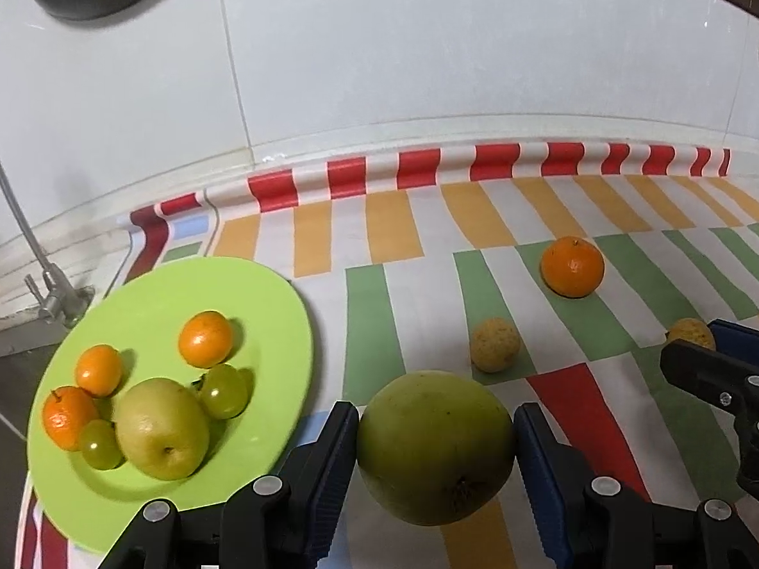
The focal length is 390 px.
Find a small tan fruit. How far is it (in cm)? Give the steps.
Position in the image: (495, 342)
Edges: (482, 371), (506, 320)
Size in pixels = sqrt((506 - 482)^2 + (371 - 320)^2) = 56 px
Actual size: about 3.0 cm
Distance = focal length * actual size / size in pixels = 390 * 3.0 / 56 = 20.9 cm
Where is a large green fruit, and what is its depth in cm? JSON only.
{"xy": [434, 435], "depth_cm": 9.7}
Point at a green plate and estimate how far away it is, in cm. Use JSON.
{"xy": [185, 284], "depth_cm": 24.8}
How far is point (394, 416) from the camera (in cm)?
10.1
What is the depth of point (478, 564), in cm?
13.8
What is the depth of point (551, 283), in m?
0.245
